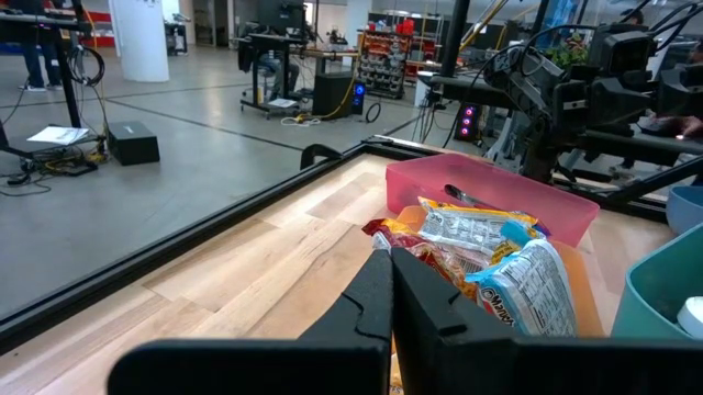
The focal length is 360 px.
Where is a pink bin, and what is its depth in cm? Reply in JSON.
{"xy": [475, 179], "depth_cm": 57.6}
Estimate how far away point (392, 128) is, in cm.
419.4
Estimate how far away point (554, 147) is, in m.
0.653
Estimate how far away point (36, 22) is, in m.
2.285
